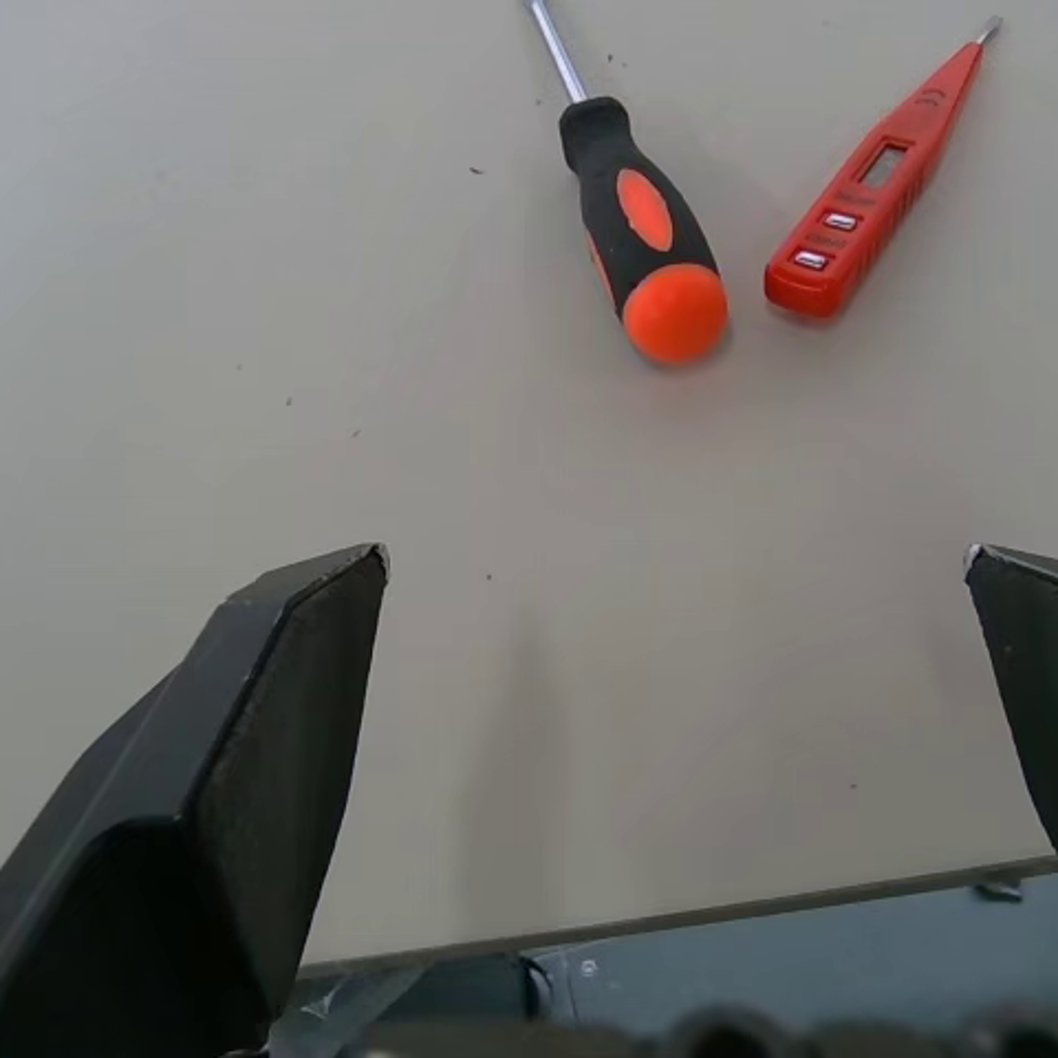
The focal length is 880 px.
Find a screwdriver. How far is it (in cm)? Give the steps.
Location: (847, 225)
Opposite edges: (861, 141), (921, 186)
Size in the image = √((921 - 861)² + (186 - 141)²) = 75 px
True size ≈ 1.7 cm
Distance from the camera = focal length × true size / size in the image = 880 × 1.7 / 75 = 19.9 cm
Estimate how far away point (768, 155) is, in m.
0.211
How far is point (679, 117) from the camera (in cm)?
22.3
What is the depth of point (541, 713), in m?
0.150
